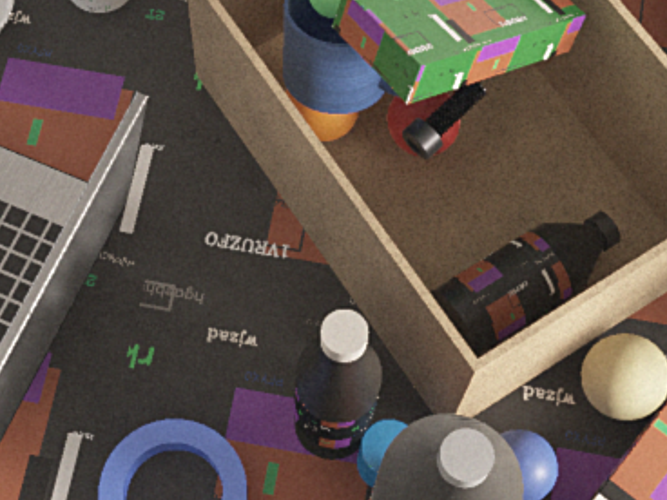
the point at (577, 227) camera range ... 1094 millimetres
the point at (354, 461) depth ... 1072 millimetres
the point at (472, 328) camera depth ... 1050 millimetres
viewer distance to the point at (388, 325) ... 1063 millimetres
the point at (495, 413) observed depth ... 1090 millimetres
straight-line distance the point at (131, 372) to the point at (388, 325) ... 211 millimetres
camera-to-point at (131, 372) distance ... 1091 millimetres
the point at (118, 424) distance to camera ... 1075 millimetres
